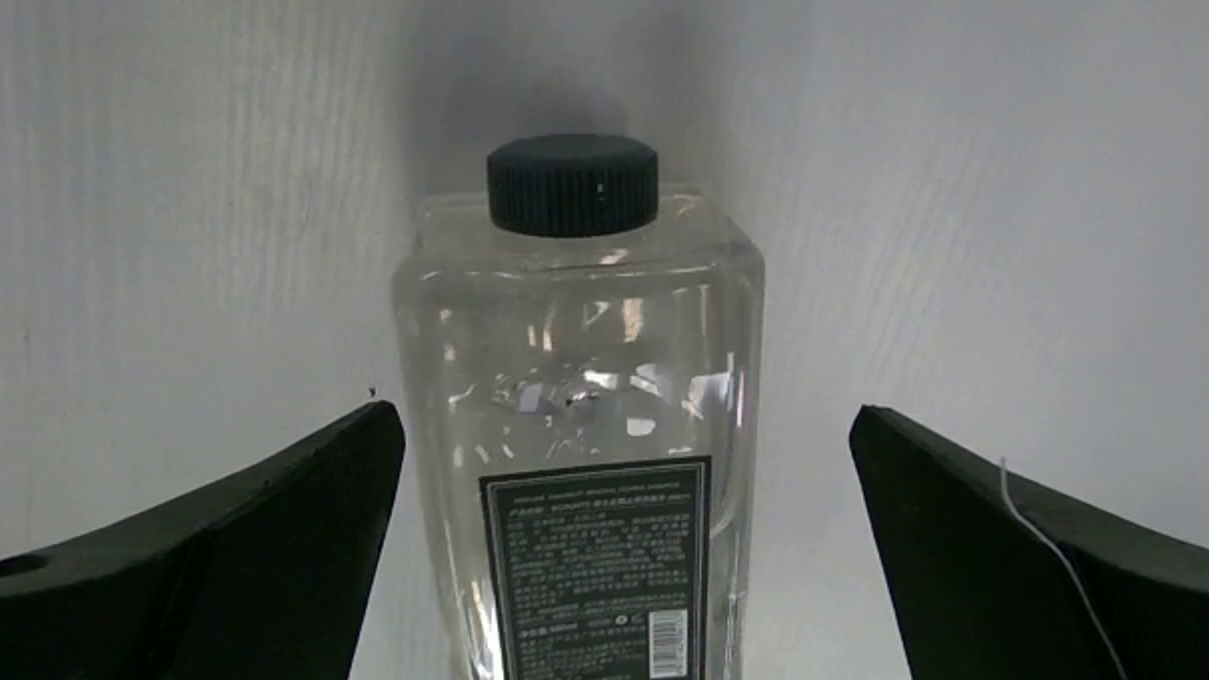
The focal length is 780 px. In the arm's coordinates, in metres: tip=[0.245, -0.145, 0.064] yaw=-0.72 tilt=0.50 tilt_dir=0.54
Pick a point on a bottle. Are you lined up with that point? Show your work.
Bottle: pixel (580, 315)
Where the gripper would land: (619, 385)
Offset right in the image ≈ -0.007 m
Offset up in the image ≈ 0.015 m
Image right, in the arm's axes = (cos(yaw), sin(yaw)) = (cos(-0.72), sin(-0.72)) = (0.752, -0.659)
Image up, in the arm's axes = (-sin(yaw), cos(yaw)) = (0.659, 0.752)
Move = offset right × image right + offset up × image up = -0.007 × (0.752, -0.659) + 0.015 × (0.659, 0.752) = (0.005, 0.016) m
New position = tip + move = (0.245, -0.145) + (0.005, 0.016) = (0.250, -0.129) m
Length of the move = √(0.005² + 0.016²) = 0.017 m
Lined up (within 0.02 m)? 0.017 < 0.02, so yes
